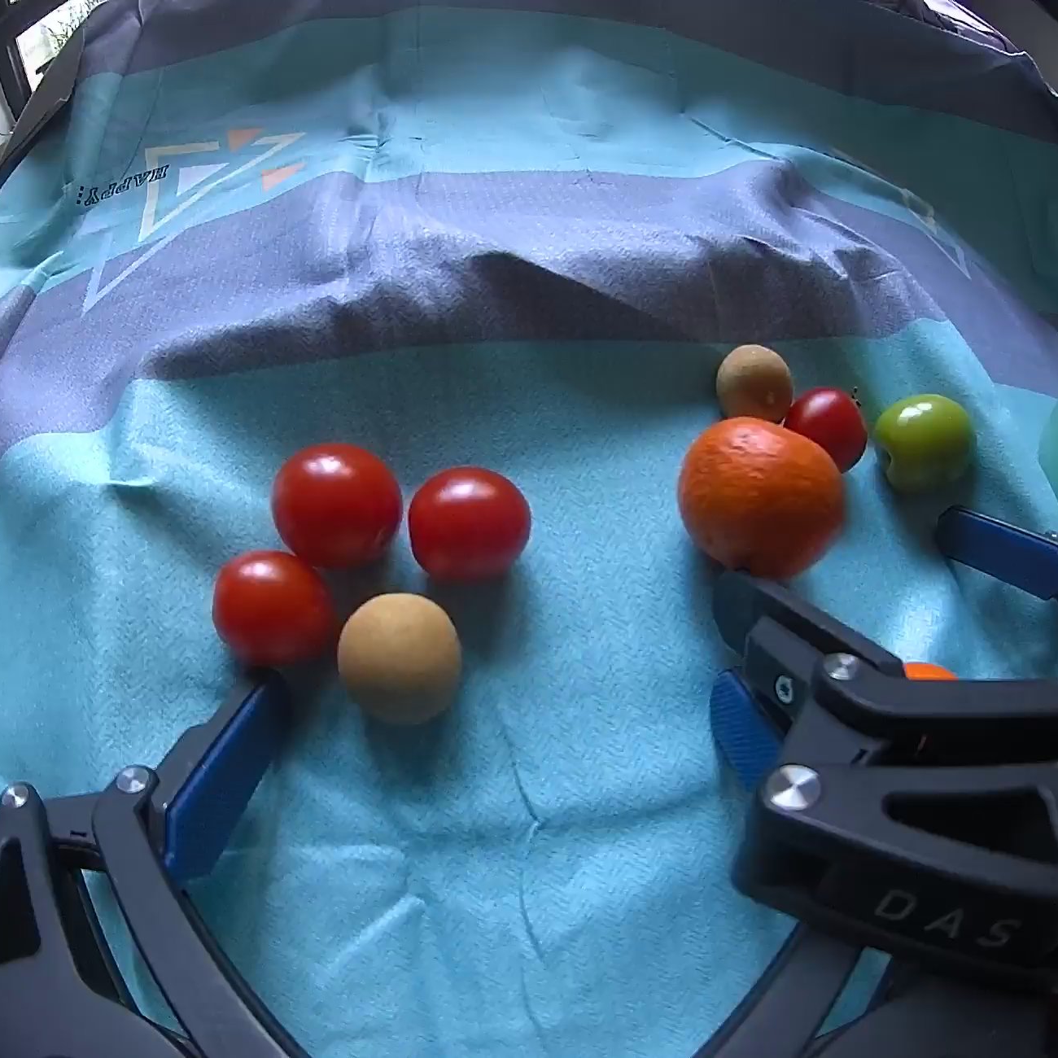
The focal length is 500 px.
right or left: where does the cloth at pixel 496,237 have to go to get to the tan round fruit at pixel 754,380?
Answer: right
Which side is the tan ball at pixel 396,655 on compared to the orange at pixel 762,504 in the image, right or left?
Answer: left
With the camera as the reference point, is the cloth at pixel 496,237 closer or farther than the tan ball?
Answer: farther
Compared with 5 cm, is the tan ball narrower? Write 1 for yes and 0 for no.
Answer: 1
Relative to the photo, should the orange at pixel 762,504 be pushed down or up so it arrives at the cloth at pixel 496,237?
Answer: up
